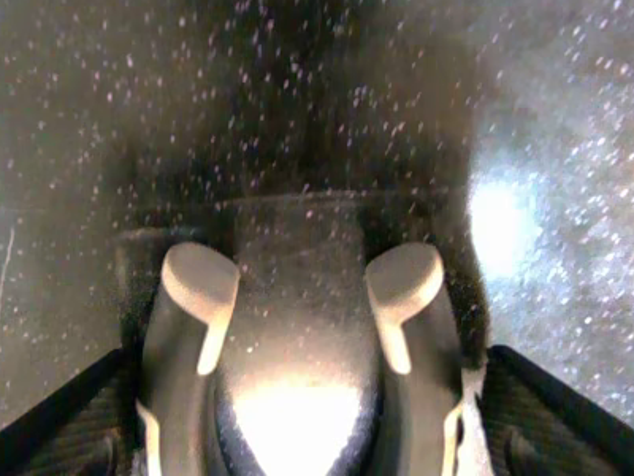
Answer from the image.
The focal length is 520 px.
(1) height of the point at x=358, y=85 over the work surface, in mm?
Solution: 0 mm
